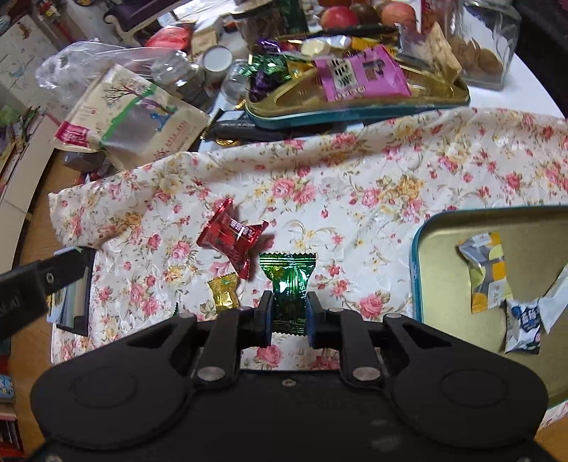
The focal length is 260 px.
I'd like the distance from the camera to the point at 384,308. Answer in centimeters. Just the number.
23.4
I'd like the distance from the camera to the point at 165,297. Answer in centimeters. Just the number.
30.2
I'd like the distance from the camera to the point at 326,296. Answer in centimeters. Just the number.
25.5
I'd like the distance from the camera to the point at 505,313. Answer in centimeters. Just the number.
19.4
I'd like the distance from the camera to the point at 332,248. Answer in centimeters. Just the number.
27.3
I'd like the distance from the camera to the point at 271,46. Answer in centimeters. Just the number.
32.6
